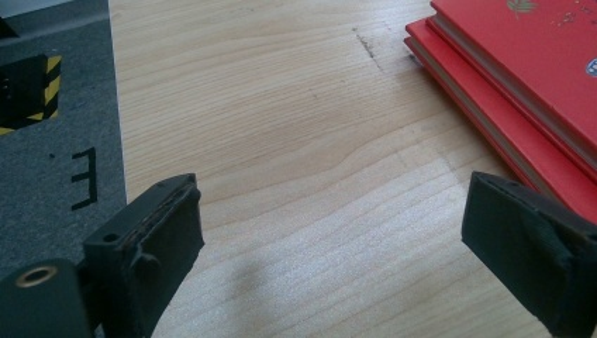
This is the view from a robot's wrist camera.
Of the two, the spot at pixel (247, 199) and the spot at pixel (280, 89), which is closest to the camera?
spot at pixel (247, 199)
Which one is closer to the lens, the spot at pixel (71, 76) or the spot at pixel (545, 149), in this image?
spot at pixel (545, 149)
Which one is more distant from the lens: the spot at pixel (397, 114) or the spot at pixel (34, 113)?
spot at pixel (34, 113)
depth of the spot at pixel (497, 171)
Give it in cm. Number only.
13.9
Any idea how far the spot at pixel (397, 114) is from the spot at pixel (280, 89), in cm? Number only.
6.6
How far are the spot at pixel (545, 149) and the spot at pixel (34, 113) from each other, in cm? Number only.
134.7
